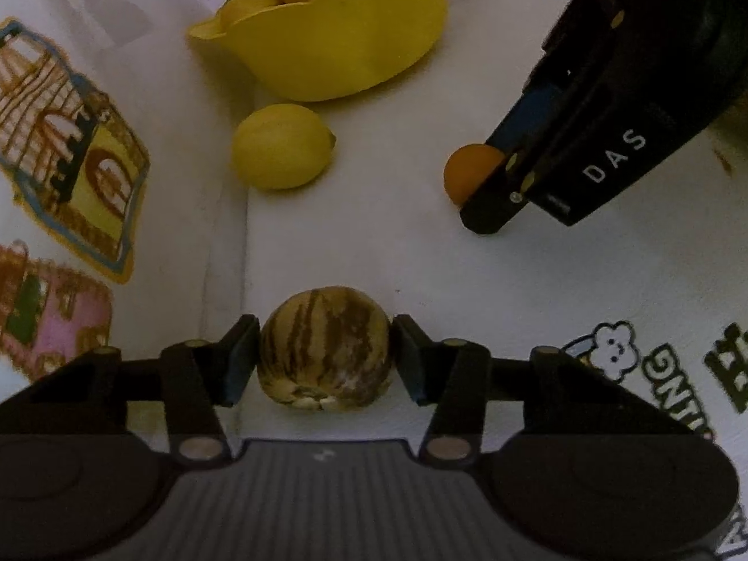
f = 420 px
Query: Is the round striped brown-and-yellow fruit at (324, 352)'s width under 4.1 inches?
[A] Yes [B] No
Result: [A] Yes
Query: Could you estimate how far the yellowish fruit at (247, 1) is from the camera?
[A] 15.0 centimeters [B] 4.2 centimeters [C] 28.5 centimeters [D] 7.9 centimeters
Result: [C] 28.5 centimeters
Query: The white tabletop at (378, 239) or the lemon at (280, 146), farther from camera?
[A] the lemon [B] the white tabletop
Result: [A] the lemon
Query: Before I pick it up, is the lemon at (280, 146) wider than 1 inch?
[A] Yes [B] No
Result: [A] Yes
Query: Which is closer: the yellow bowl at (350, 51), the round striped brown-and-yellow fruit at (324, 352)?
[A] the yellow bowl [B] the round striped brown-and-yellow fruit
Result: [B] the round striped brown-and-yellow fruit
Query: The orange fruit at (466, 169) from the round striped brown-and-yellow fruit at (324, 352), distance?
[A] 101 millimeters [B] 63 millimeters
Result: [A] 101 millimeters
